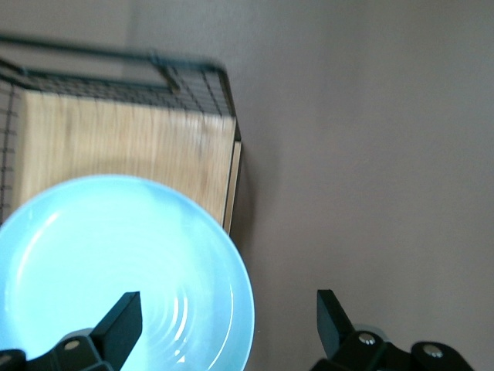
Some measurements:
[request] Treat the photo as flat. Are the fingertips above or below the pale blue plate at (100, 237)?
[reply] below
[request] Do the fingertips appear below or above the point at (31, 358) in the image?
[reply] above
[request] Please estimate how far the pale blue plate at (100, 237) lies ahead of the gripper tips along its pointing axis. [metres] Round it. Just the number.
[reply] 0.05
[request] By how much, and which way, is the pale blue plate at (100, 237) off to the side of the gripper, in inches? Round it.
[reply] left 4
